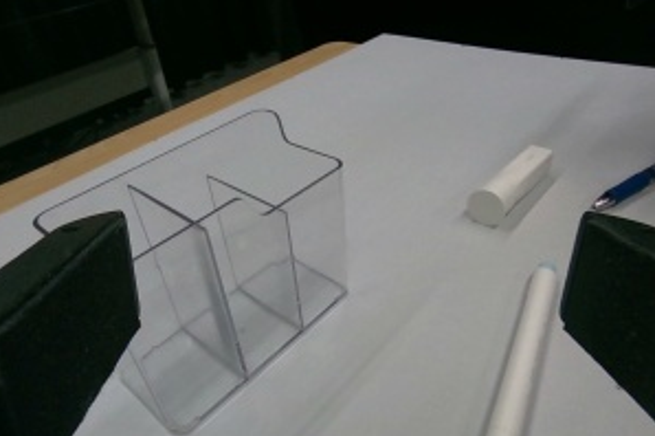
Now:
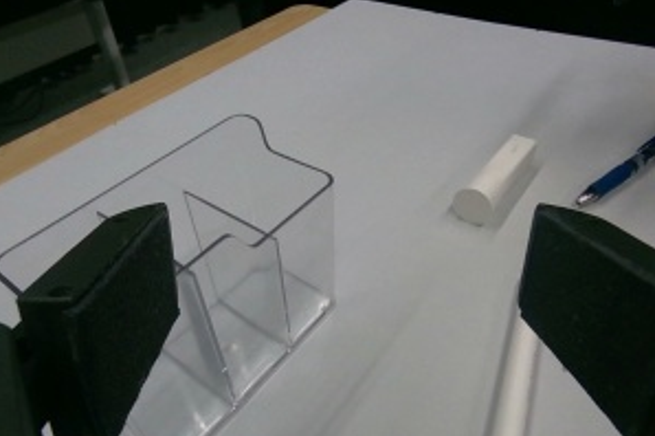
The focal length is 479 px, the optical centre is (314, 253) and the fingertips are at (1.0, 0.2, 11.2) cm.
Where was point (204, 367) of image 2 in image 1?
[220, 344]
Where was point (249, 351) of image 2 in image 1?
[262, 332]
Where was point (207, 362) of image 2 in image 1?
[223, 340]
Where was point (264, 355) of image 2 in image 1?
[277, 336]
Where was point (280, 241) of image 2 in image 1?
[290, 218]
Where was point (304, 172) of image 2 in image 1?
[316, 159]
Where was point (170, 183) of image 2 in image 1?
[194, 168]
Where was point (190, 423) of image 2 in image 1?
[203, 391]
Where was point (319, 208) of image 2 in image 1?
[328, 189]
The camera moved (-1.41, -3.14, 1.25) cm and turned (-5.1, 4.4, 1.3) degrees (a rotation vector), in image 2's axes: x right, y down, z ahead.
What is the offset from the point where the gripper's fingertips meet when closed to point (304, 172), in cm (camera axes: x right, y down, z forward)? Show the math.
Match in image 1: (316, 159)
Lens distortion: small
With the camera's turn undone = (316, 159) rotated by (5.1, -4.4, -1.3) degrees = (276, 114)
Parallax in y = 114 - 172 = -58 px
Pixels from centre = 114 - 253 = -139 px
Depth = (focal length · move down - pixels from centre · move ahead) / parallax = (479 · (-3.14) - (-139) · 1.25) / (-58) = (-1504.06 - (-173.75)) / (-58) = -1330.31 / (-58) = 22.9 cm
Right of the camera = (x - centre x) · depth / focal length = (304 - 314) · 22.9 / 479 = -0.5 cm
Down from the camera = (y - centre y) · depth / focal length = (172 - 253) · 22.9 / 479 = -3.9 cm
Offset = (right, down, depth) - fingertips = (-0.5, -3.9, 22.9) - (1.0, 0.2, 11.2) = (-1.5, -4.1, 11.7) cm
Between the fingers? no
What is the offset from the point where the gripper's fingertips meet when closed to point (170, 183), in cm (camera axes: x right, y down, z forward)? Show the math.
Match in image 1: (194, 168)
Lens distortion: small
With the camera's turn undone = (194, 168) rotated by (5.1, -4.4, -1.3) degrees = (149, 124)
Parallax in y = 124 - 183 = -59 px
Pixels from centre = 124 - 253 = -129 px
Depth = (focal length · move down - pixels from centre · move ahead) / parallax = (479 · (-3.14) - (-129) · 1.25) / (-59) = (-1504.06 - (-161.25)) / (-59) = -1342.81 / (-59) = 22.8 cm
Right of the camera = (x - centre x) · depth / focal length = (170 - 314) · 22.8 / 479 = -6.9 cm
Down from the camera = (y - centre y) · depth / focal length = (183 - 253) · 22.8 / 479 = -3.3 cm
Offset = (right, down, depth) - fingertips = (-6.9, -3.3, 22.8) - (1.0, 0.2, 11.2) = (-7.9, -3.5, 11.6) cm
Between the fingers? no
